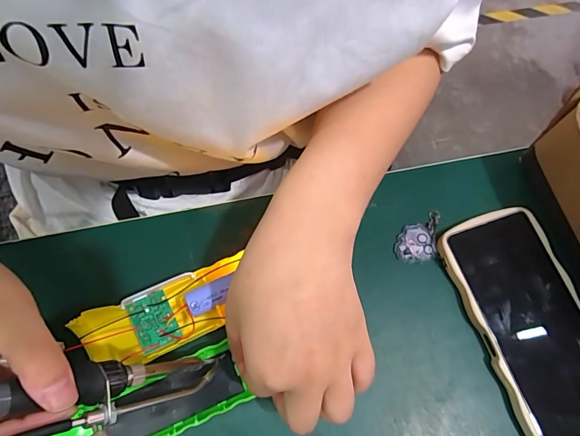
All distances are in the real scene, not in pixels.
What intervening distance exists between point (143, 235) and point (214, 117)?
149mm

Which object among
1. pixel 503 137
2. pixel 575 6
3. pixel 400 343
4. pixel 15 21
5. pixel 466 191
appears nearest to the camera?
pixel 15 21

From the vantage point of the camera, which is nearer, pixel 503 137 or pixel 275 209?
pixel 275 209

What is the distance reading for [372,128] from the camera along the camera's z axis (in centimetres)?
23.6

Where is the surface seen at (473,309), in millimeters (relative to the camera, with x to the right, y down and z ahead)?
(135, 68, 284)

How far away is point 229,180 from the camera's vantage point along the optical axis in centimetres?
34.9

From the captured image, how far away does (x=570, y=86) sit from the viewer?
1301mm

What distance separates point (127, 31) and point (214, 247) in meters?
0.18

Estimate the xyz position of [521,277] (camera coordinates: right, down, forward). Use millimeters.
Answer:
(176, 46, 295)

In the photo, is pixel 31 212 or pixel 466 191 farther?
pixel 31 212

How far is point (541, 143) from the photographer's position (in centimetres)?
30.6

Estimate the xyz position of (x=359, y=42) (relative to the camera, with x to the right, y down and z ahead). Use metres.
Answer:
(0.033, -0.081, 0.190)

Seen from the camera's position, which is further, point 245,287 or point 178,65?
point 245,287

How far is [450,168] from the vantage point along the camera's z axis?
1.115 ft

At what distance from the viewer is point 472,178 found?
1.103 ft

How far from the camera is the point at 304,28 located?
174 mm

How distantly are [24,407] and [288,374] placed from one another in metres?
0.12

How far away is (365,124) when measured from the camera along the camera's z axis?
23.2 cm

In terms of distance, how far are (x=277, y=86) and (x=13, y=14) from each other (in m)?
0.10

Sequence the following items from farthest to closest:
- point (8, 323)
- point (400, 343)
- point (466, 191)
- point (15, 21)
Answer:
point (466, 191) → point (400, 343) → point (8, 323) → point (15, 21)

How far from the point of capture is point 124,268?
300 millimetres

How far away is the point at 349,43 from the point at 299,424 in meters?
0.20

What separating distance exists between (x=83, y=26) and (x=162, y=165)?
11.4 cm
